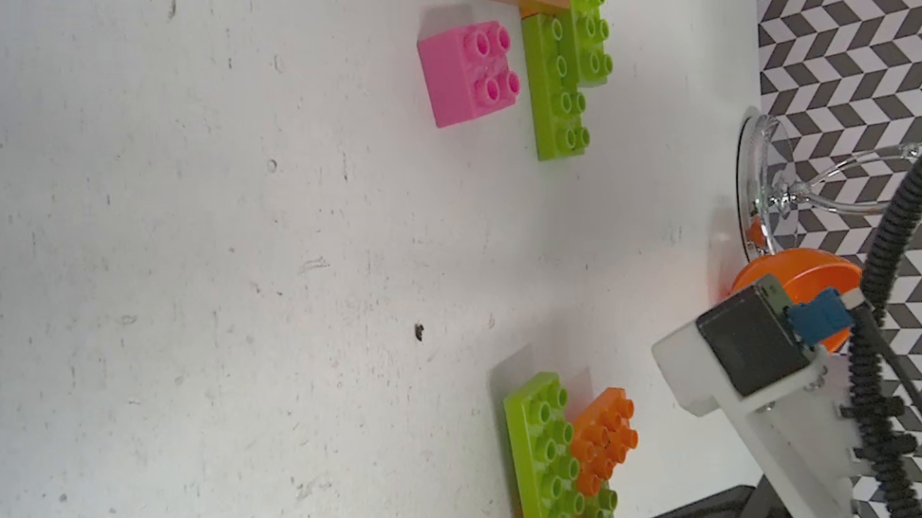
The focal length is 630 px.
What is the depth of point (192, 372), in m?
0.17
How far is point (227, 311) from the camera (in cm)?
18.2
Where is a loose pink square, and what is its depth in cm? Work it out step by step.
Position in the image: (466, 73)
Endpoints: (426, 83), (509, 63)
Apparent span = sqrt((509 - 426)**2 + (83 - 63)**2) = 85 px
Physical span ~ 3.6 cm
Depth = focal length * physical span / apparent span = 630 * 3.6 / 85 = 26.7 cm
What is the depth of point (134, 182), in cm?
16.3
